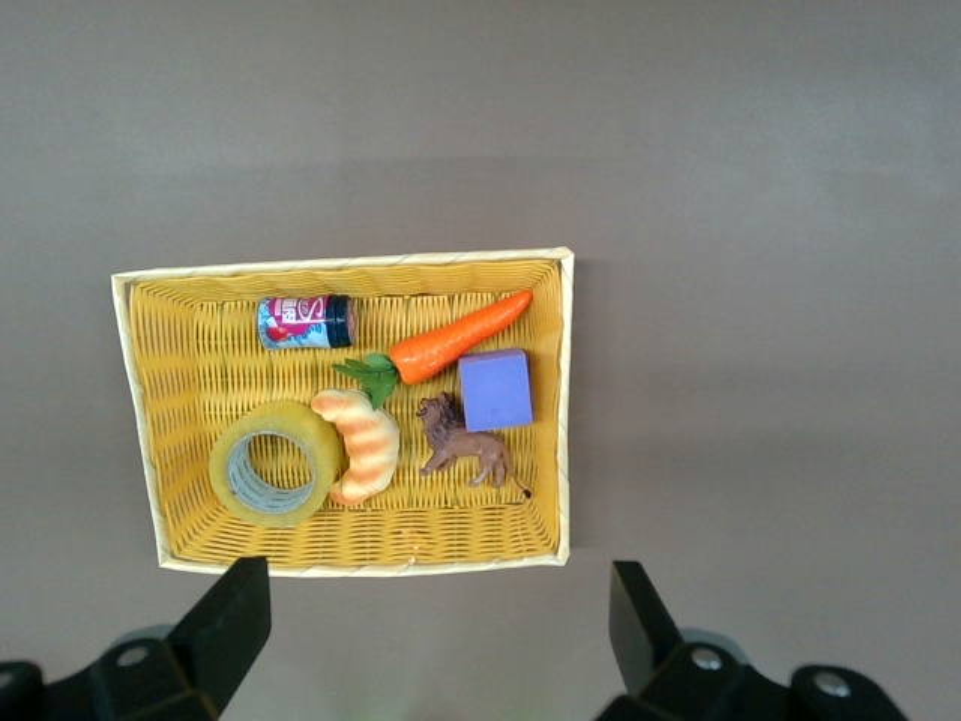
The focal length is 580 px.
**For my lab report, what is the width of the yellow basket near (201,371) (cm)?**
38.5 centimeters

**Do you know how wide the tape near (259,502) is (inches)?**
4.7 inches

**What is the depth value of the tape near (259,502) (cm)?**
55.4 centimeters

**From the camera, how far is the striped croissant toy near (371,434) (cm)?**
54.2 centimeters

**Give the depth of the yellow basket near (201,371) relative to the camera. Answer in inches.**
22.3 inches

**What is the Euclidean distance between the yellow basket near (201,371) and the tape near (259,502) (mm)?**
139 millimeters

